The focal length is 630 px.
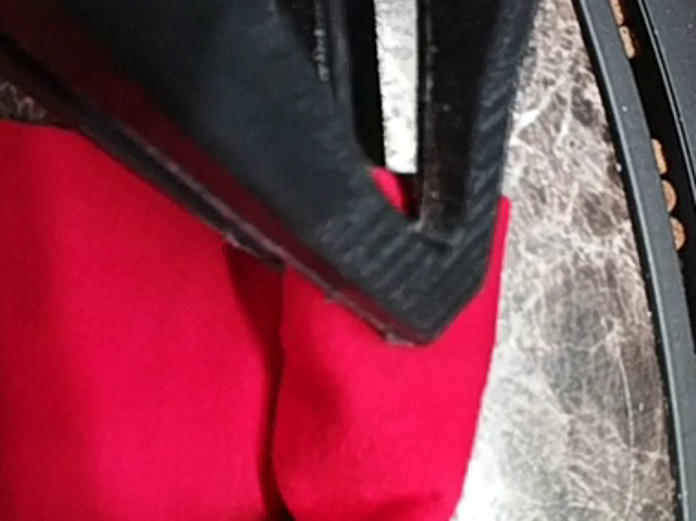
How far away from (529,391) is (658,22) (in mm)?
88

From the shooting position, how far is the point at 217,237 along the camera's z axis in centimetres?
9.8

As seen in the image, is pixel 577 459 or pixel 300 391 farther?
pixel 577 459

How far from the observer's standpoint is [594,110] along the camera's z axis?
0.121 meters

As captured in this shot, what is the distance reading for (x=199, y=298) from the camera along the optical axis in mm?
97

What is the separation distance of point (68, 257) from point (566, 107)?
3.83 inches

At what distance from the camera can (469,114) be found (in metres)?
0.066

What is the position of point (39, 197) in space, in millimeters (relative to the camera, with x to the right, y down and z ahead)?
(-51, -10, 95)

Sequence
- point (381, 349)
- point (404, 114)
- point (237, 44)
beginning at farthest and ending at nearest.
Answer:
point (404, 114)
point (381, 349)
point (237, 44)

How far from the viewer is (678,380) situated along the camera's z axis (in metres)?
0.121

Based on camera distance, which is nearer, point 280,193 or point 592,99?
point 280,193

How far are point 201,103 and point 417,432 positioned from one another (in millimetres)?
57

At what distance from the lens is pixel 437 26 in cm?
6.3

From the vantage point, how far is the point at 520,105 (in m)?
0.117

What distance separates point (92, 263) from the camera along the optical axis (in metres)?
0.095

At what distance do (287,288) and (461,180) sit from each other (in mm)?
30

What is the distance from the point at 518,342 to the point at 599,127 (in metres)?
0.047

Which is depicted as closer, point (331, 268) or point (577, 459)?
point (331, 268)

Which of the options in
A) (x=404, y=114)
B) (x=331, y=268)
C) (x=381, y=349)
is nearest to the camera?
(x=331, y=268)

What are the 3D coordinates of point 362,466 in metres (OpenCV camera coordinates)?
(0.002, 0.027, 0.080)

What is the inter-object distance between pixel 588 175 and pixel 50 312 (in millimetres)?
102

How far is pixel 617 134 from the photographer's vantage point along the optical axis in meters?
0.121

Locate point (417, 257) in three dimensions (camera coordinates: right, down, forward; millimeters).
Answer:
(8, 0, 70)
